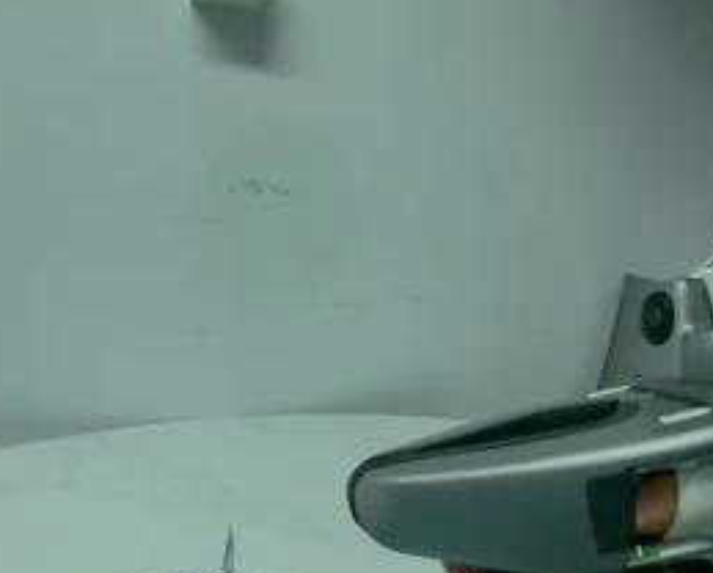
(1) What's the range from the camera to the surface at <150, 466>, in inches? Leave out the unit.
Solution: 14.7
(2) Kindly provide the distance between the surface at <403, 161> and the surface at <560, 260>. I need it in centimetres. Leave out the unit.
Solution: 43.0
